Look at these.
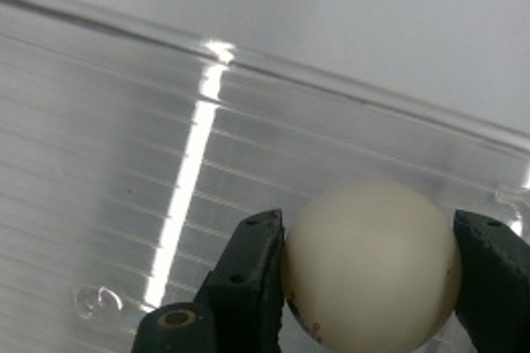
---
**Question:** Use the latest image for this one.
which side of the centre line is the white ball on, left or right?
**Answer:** Right.

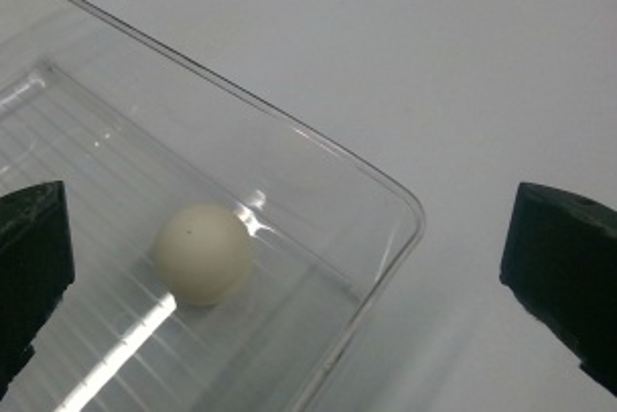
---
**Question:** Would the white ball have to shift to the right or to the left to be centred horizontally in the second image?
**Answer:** Right.

